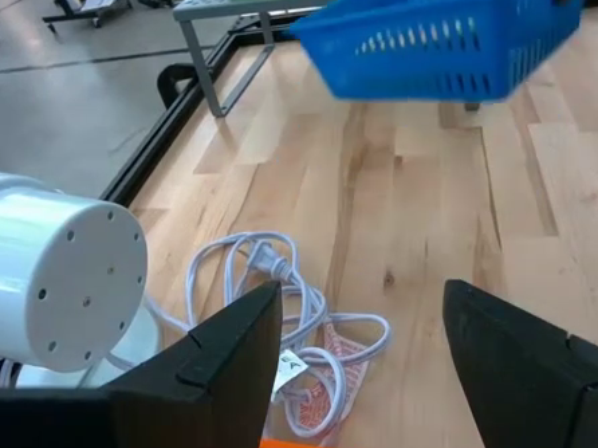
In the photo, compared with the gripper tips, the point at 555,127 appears higher.
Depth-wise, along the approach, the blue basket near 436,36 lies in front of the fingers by 12.9 cm.
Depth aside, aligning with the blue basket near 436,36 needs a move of 4.3 cm to the right and 6.7 cm up.
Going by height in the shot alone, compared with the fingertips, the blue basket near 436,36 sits higher.
